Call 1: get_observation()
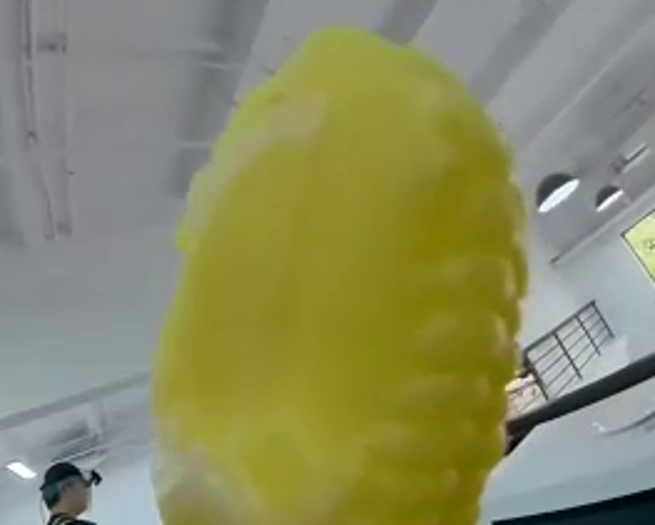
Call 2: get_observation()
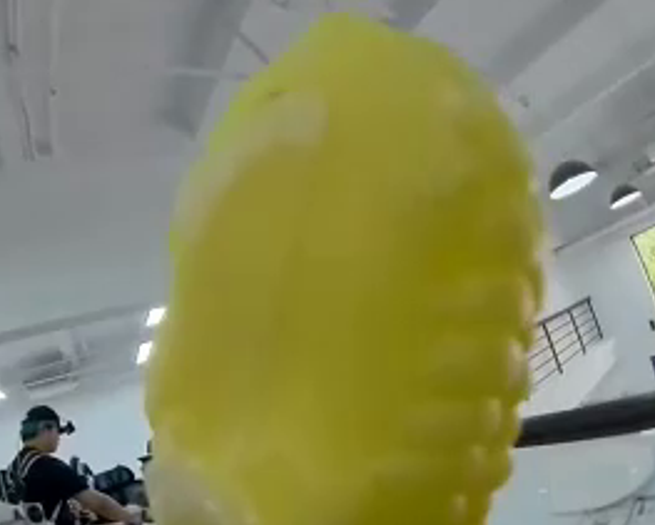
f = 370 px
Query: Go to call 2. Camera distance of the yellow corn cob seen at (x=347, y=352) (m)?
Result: 0.06 meters
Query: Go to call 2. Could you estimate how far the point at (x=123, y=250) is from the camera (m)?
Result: 2.76 meters
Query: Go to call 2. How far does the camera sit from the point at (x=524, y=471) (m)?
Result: 0.43 meters
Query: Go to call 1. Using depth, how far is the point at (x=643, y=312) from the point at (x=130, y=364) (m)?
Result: 7.55 meters
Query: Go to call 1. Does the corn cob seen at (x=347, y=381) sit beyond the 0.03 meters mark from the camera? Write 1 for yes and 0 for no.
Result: 1
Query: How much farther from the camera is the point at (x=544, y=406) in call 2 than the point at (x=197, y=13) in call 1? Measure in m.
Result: 1.98 meters
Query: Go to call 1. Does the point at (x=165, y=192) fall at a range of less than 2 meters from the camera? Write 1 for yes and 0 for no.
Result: 0
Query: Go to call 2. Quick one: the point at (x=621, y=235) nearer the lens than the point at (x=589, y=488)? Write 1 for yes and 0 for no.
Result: 0
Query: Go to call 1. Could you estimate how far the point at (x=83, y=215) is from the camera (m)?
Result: 2.54 meters
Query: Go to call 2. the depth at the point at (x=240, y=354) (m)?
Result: 0.06 meters
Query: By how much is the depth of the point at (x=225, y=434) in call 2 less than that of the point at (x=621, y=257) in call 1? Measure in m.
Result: 5.66 meters
